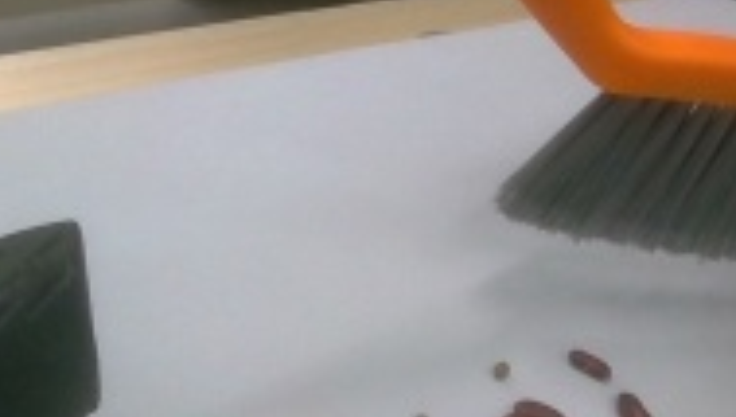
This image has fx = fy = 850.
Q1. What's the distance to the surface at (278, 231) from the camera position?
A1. 32.1cm

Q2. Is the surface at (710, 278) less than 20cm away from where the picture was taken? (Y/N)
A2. N

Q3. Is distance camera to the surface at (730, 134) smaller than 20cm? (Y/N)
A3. N

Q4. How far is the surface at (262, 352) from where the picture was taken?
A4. 26.7cm

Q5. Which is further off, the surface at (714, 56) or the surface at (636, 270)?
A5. The surface at (636, 270)

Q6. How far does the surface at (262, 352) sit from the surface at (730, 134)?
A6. 18.4cm

